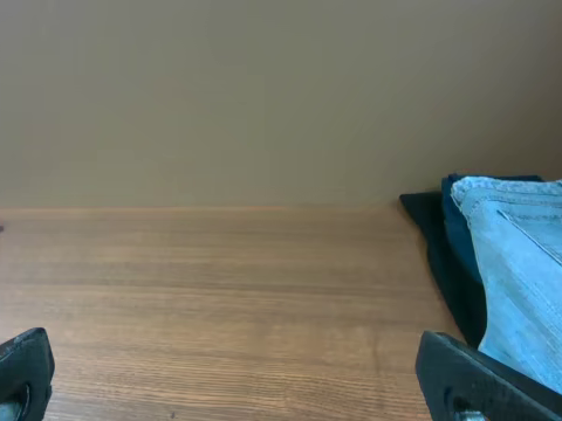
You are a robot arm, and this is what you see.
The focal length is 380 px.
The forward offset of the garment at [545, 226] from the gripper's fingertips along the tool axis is 27.2 cm.
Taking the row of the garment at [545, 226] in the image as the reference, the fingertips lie below it.
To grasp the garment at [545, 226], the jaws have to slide right.
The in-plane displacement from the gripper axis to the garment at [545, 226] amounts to 30.5 cm right and 10.4 cm down.
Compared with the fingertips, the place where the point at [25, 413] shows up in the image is lower.
